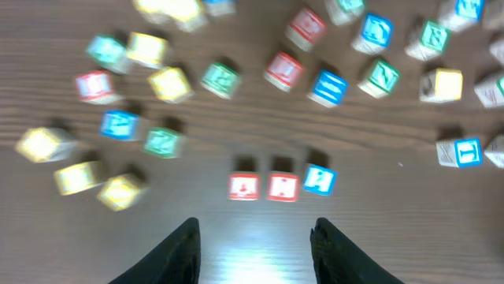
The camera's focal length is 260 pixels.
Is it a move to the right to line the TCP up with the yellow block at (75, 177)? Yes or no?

no

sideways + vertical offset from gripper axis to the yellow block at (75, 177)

It's 0.206 m to the left and 0.094 m down.

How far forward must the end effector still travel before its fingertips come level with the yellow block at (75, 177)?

0.174 m or so.

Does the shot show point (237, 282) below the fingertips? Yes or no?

Yes.

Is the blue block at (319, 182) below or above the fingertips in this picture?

In the picture, the blue block at (319, 182) is above the fingertips.

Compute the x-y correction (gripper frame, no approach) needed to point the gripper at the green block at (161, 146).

To center the green block at (161, 146) on the tool axis, the gripper moves 0.106 m to the left and 0.062 m down.

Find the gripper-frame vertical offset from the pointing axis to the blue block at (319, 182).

The up/down offset of the blue block at (319, 182) from the tool axis, in gripper coordinates, is 0.100 m down.

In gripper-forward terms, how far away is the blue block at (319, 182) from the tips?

Something like 0.175 m.

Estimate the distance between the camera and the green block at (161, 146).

Somewhere near 0.296 m.

